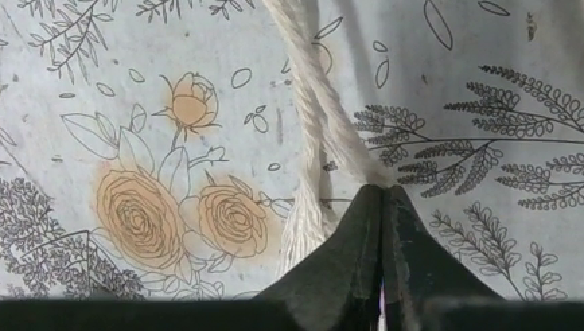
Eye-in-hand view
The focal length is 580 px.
Which is the closer of the two, the surface at (454, 148) or the surface at (90, 202)? -> The surface at (454, 148)
Compute the depth of the surface at (131, 45) in camera coordinates. -> 184 mm
Give me the range from the camera to the surface at (230, 101). -> 173 mm
What's the spatial distance between the surface at (90, 202) and the surface at (341, 65)? -> 120 mm
Which is the more distant of the surface at (318, 265) and the surface at (341, 15)? -> The surface at (341, 15)
Distance from camera to the surface at (341, 65): does it exceed 100 mm? Return a boolean. -> True
